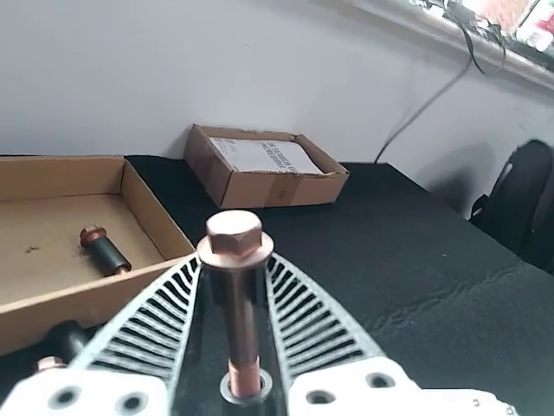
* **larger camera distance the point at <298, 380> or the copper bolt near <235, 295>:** the copper bolt near <235, 295>
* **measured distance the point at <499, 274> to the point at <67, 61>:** 22.5 in
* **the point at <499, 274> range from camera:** 20.8 in
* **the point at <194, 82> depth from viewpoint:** 18.5 in
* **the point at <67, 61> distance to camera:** 14.8 in
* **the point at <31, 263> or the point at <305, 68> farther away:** the point at <305, 68>
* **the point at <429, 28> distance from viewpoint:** 24.6 in
